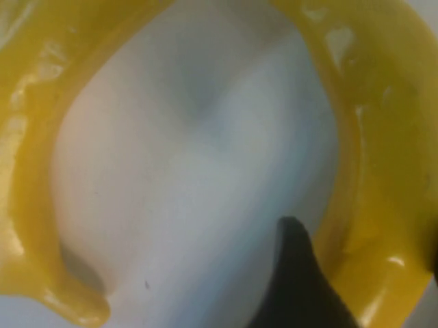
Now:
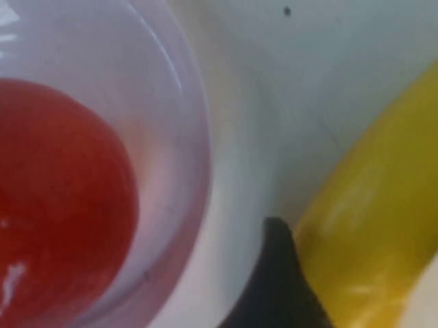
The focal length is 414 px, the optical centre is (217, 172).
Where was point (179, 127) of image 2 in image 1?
out of view
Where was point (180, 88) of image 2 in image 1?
out of view
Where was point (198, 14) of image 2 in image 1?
out of view
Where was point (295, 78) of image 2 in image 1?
out of view
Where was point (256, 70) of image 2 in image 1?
out of view
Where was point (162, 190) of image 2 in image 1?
out of view
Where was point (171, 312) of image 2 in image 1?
out of view
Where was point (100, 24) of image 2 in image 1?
out of view
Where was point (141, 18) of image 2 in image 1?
out of view
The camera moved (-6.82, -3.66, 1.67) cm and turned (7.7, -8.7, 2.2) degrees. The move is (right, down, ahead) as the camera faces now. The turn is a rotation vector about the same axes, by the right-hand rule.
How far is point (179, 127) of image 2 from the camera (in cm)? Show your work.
Match in image 1: out of view, so can't triangulate
Depth ≈ 17.4 cm
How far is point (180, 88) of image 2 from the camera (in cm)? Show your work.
Match in image 1: out of view, so can't triangulate
Depth ≈ 17.2 cm
